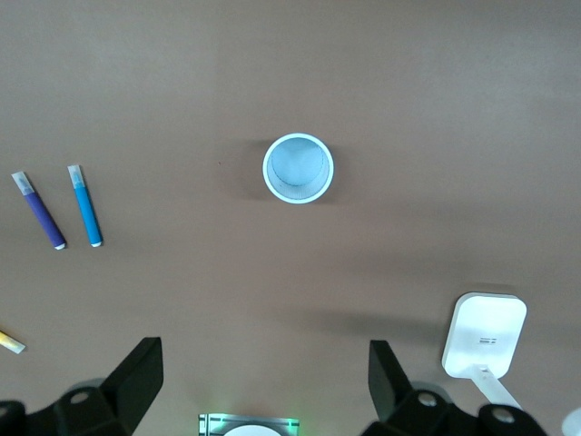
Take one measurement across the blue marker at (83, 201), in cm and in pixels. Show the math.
Physical size ≈ 13.3 cm
Opposite edges: (73, 165), (97, 246)
Size in the image = √((97 - 73)² + (246 - 165)²) = 84 px
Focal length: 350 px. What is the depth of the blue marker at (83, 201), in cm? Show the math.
Distance from the camera = focal length × physical size / size in the image = 350 × 13.3 / 84 = 55.4 cm
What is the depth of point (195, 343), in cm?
63.3
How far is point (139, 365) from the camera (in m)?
0.126
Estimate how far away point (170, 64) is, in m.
0.499
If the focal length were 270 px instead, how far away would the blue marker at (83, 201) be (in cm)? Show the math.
Distance from the camera = focal length × physical size / size in the image = 270 × 13.3 / 84 = 42.8 cm
